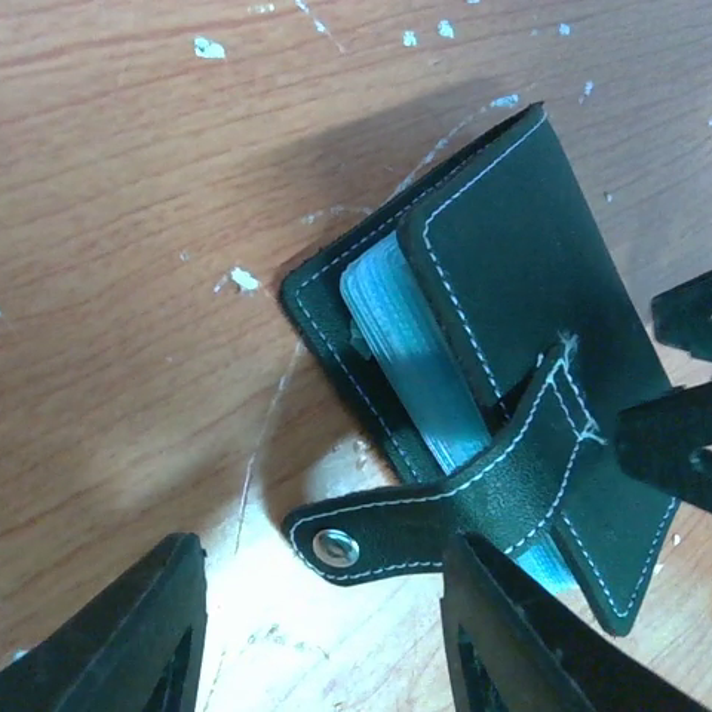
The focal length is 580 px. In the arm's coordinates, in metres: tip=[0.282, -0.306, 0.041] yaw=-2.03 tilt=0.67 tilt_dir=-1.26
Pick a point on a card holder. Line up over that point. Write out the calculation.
Card holder: pixel (502, 244)
Spot straight below the gripper: (252, 527)
Error right in the image ≈ 0.041 m
Error up in the image ≈ 0.057 m
Image right, in the arm's axes = (cos(yaw), sin(yaw)) = (cos(-2.03), sin(-2.03)) = (-0.443, -0.896)
Image up, in the arm's axes = (-sin(yaw), cos(yaw)) = (0.896, -0.443)
Move = error right × image right + error up × image up = 0.041 × (-0.443, -0.896) + 0.057 × (0.896, -0.443) = (0.033, -0.062) m
New position = tip + move = (0.282, -0.306) + (0.033, -0.062) = (0.315, -0.368) m
Length of the move = √(0.033² + (-0.062)²) = 0.070 m
Lined up before the move (within 0.02 m)? 0.070 ≥ 0.02, so no
